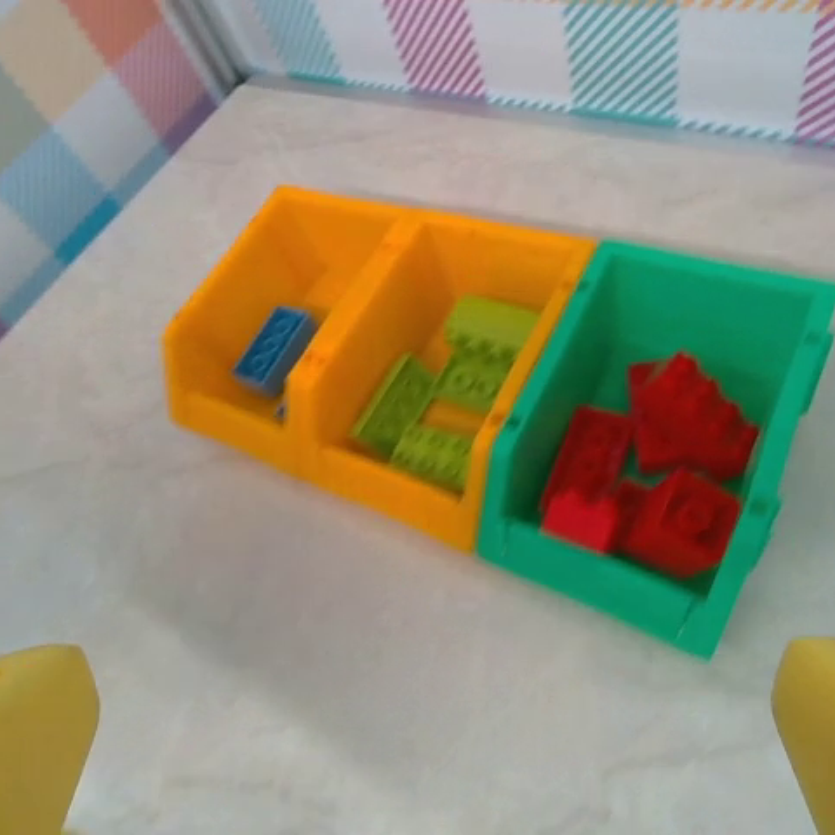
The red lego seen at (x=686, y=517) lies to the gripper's right.
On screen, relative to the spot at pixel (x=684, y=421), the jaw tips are lower.
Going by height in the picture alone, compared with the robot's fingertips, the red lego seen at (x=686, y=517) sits higher.
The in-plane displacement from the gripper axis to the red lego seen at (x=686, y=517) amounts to 11 cm right and 10 cm down.
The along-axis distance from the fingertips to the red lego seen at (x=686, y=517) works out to 18 cm.
